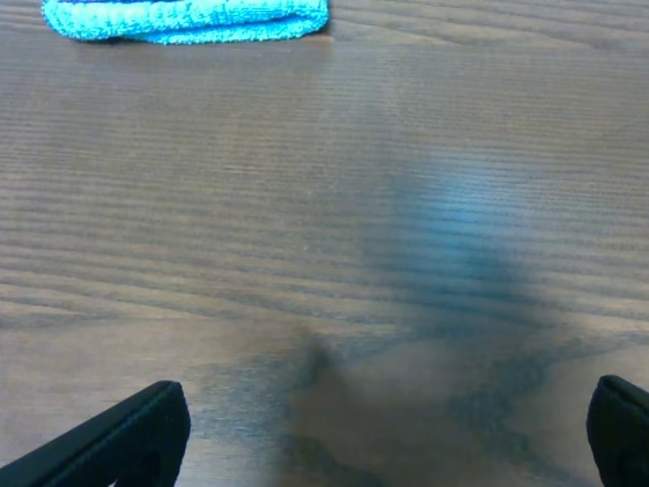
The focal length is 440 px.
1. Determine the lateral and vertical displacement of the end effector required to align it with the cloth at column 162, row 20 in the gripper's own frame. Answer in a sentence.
The gripper should go 4.9 inches to the left and 3.1 inches up.
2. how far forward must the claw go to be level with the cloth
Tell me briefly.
About 8.3 inches along the axis.
